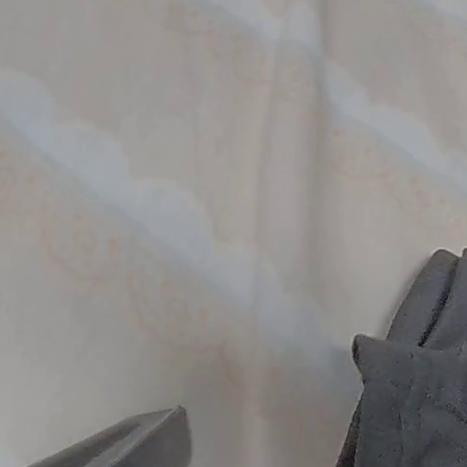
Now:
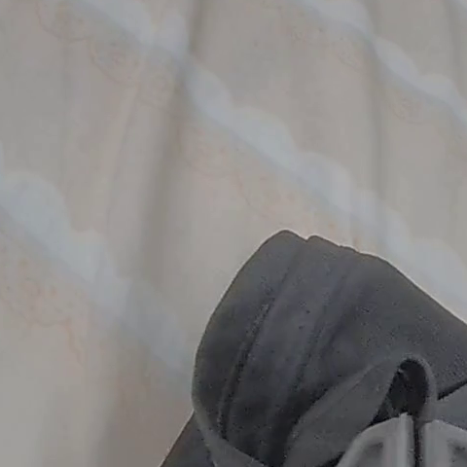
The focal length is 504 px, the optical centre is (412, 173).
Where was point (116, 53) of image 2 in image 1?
[239, 48]
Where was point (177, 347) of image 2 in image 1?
[344, 372]
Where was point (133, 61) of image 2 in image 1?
[260, 57]
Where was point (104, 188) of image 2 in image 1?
[249, 195]
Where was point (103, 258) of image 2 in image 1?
[257, 273]
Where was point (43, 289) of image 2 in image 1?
[192, 313]
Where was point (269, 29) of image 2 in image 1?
[391, 24]
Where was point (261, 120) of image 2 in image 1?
[400, 118]
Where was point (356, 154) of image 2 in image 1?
out of view
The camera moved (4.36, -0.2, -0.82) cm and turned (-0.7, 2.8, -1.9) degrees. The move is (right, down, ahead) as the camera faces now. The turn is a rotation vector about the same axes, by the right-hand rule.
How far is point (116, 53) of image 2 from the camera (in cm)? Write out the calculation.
Match in image 1: (239, 48)
Lens distortion: too large to triangulate
Estimated depth ≈ 16.3 cm
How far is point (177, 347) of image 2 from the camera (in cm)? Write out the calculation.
Match in image 1: (344, 372)
Lens distortion: too large to triangulate
Estimated depth ≈ 13.3 cm
